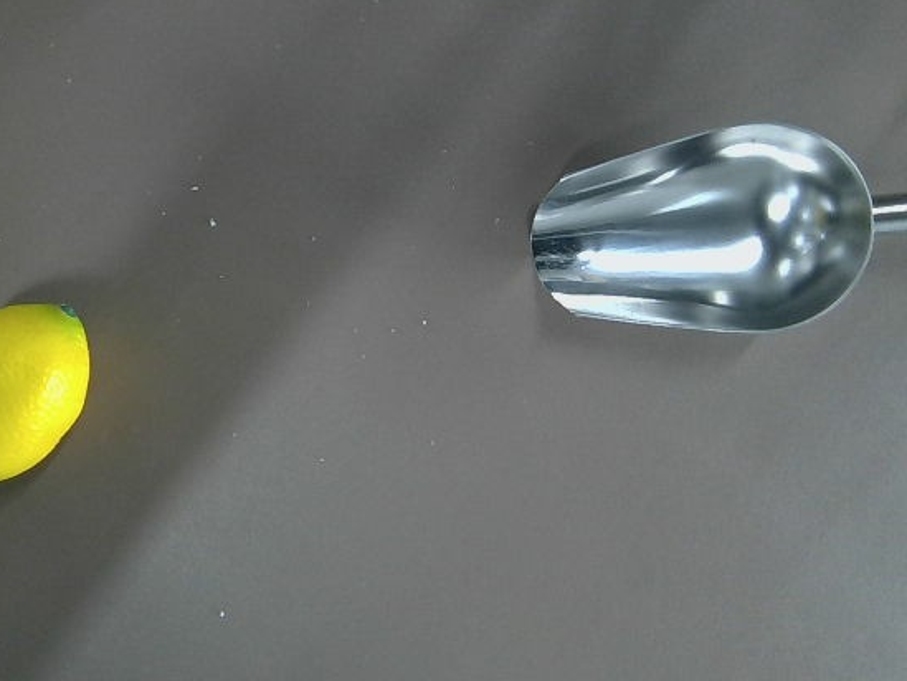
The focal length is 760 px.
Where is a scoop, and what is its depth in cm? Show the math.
Location: (739, 227)
Edges: (718, 129), (718, 329)
Size in the image = 329 - 129 = 200 px
Real size ~ 9.5 cm
Distance from the camera = focal length * real size / size in the image = 760 * 9.5 / 200 = 36.1 cm
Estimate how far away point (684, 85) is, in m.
0.387
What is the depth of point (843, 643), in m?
0.395
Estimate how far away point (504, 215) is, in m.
0.387
